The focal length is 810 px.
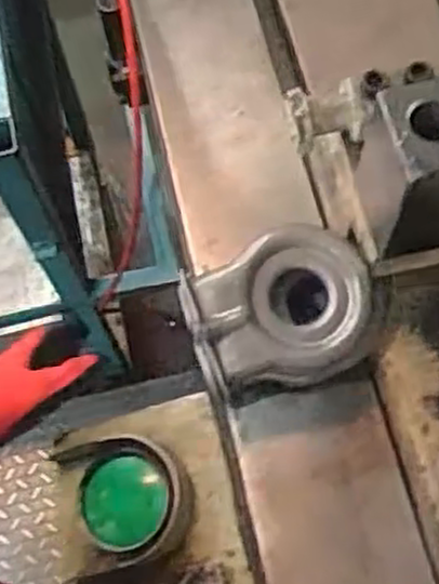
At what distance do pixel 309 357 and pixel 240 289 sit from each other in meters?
0.064

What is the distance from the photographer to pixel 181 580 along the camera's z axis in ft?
1.914

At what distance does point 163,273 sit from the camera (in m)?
1.072

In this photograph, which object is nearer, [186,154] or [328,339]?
[328,339]

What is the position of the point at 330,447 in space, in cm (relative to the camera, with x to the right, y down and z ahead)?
(8.1, 11.2, 59.6)

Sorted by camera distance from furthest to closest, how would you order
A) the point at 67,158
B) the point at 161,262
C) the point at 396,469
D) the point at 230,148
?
the point at 67,158, the point at 161,262, the point at 230,148, the point at 396,469

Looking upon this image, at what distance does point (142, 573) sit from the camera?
1.935 feet

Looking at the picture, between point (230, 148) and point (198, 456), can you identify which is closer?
point (198, 456)

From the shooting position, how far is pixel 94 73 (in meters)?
1.780

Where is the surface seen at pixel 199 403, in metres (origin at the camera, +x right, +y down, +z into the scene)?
(-0.015, 0.084, 0.614)

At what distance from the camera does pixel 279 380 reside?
1.950 ft

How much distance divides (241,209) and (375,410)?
0.195 m

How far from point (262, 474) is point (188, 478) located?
0.054 metres

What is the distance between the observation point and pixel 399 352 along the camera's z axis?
575 millimetres

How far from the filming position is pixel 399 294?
60.1cm

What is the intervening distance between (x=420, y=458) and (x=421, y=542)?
0.059m

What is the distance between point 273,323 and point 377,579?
19.4 cm

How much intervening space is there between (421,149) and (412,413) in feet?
0.711

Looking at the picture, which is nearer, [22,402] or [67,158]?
[22,402]

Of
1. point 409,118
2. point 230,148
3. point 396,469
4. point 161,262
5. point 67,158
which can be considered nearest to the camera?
point 409,118

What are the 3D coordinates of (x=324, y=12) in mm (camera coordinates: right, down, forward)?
(105, -278, 787)

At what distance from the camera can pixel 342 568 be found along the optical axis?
1.887 ft

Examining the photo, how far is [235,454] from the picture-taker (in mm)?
599
